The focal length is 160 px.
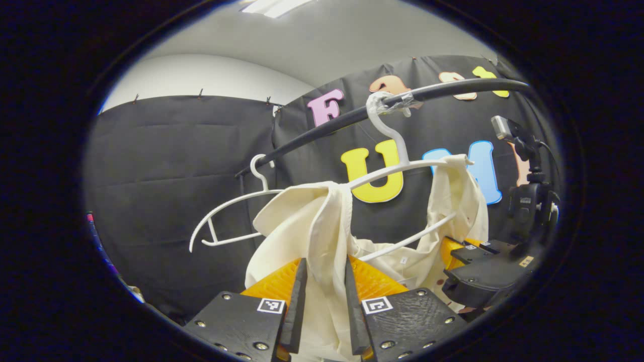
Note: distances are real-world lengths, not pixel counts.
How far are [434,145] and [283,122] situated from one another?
111.8 centimetres

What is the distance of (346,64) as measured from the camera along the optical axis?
198.6 centimetres

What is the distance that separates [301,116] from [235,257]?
1239mm

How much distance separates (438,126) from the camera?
59.2 cm

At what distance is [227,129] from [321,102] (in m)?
0.74

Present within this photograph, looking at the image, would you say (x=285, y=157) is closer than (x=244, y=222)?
No

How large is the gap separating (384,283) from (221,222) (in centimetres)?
105.4

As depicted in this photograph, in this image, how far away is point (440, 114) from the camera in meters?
0.58

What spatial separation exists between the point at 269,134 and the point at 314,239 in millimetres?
1315

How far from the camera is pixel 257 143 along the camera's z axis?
116.5cm

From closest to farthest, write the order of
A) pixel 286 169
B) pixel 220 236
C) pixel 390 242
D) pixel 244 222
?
pixel 390 242 < pixel 220 236 < pixel 244 222 < pixel 286 169

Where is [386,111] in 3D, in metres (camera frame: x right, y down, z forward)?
(0.072, -0.088, 0.152)

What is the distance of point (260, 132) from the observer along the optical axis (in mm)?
1205

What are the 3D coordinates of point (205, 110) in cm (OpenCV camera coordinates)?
(-90.6, -63.5, 88.4)

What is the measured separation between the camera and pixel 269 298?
6.6 centimetres

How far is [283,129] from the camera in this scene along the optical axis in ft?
3.98

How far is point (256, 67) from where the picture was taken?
1.70m

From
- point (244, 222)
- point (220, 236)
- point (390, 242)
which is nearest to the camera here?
point (390, 242)

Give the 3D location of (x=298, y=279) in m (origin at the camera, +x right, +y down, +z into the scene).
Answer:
(-0.016, 0.074, 0.088)

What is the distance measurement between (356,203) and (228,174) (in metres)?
0.85

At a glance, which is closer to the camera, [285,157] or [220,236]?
[220,236]

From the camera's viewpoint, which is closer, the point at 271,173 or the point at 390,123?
the point at 390,123

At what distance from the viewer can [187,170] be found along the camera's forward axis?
30.01 inches
